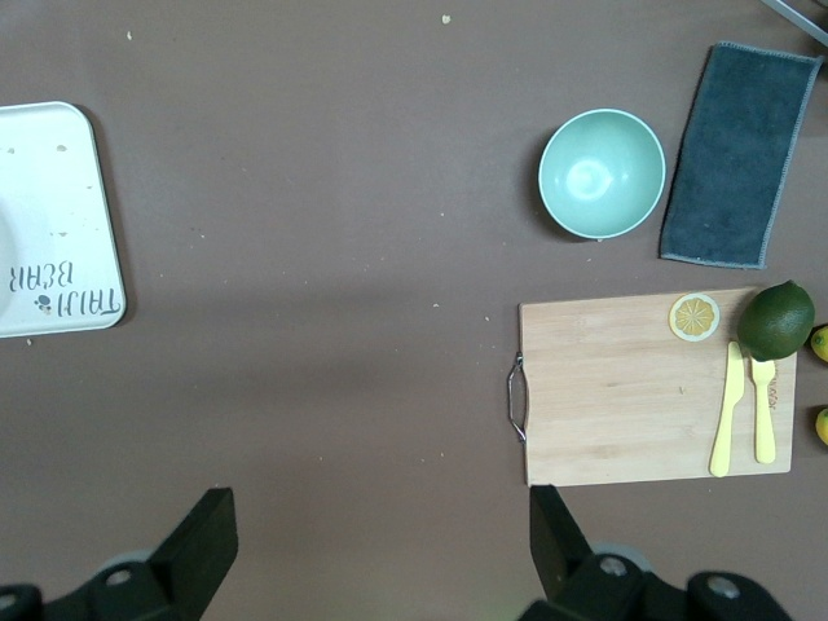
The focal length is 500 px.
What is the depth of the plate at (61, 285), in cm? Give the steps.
Actual span ≈ 27.2 cm
Opposite edges: (62, 102), (62, 331)
Span in the image = 331 − 102 = 229 px
Depth = focal length × actual span ÷ span in the image = 500 × 27.2 ÷ 229 = 59.4 cm
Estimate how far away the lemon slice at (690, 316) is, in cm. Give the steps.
Actual span ≈ 6.0 cm
Opposite edges: (669, 316), (719, 316)
Span in the image = 719 − 669 = 50 px
Depth = focal length × actual span ÷ span in the image = 500 × 6.0 ÷ 50 = 60.0 cm
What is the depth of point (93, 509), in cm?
66.4
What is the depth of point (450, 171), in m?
0.580
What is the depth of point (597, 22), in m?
0.548
